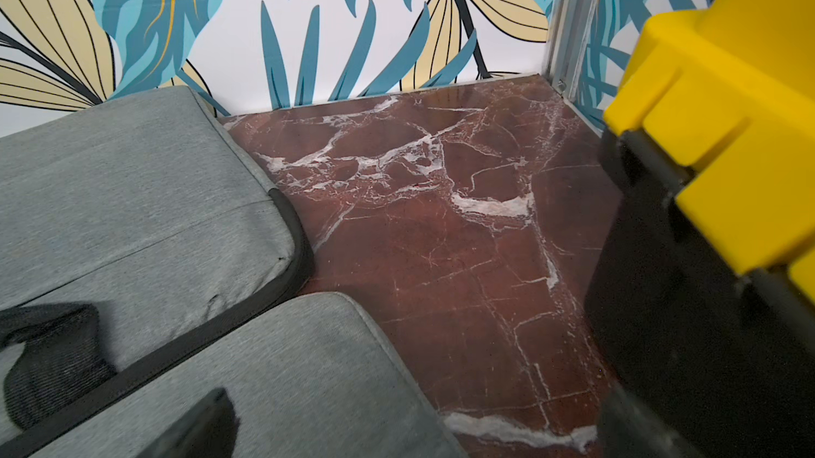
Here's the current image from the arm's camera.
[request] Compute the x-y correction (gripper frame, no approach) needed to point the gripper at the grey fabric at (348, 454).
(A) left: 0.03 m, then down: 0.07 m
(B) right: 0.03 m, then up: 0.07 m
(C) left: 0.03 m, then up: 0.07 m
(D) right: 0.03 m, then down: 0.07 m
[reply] A
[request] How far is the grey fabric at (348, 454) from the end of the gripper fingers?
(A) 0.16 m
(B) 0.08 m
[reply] B
